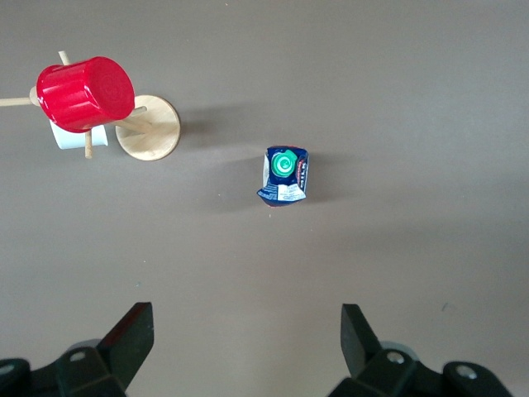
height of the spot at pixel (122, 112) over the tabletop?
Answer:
About 10.6 inches
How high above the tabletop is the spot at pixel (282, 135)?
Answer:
About 0.0 inches
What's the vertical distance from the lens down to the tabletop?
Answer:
About 24.7 inches
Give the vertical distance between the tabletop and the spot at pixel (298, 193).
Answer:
About 7.8 inches
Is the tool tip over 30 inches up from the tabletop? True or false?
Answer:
False
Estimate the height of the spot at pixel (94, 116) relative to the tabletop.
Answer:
About 11.3 inches
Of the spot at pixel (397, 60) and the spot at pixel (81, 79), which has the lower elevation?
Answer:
The spot at pixel (397, 60)
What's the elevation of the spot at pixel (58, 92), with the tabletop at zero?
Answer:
About 11.7 inches
